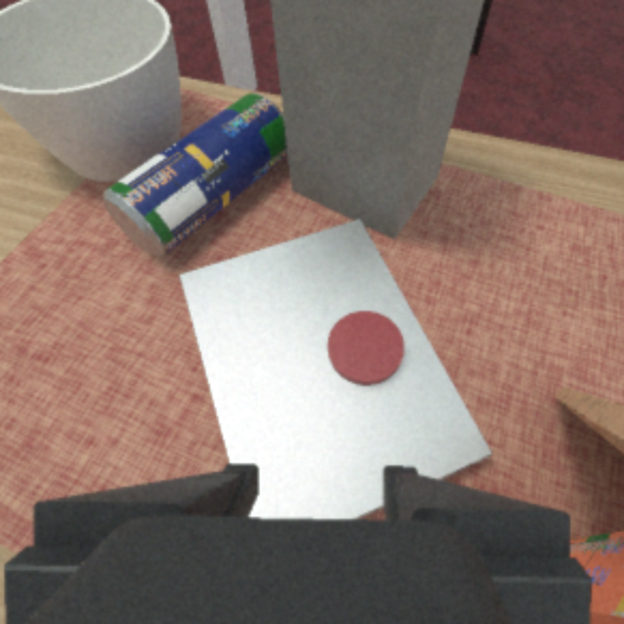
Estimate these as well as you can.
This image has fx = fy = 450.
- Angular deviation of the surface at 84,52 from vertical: 12°
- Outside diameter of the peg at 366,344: 4.5 cm
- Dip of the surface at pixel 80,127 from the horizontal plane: 81°
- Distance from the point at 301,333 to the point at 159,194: 12.3 cm
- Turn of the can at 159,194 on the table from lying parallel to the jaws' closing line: 54°
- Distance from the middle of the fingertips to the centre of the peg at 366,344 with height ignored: 9.2 cm
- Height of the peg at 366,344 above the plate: 0.7 cm
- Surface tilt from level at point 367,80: 90°
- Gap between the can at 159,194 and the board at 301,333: 1.9 cm
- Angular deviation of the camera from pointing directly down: 29°
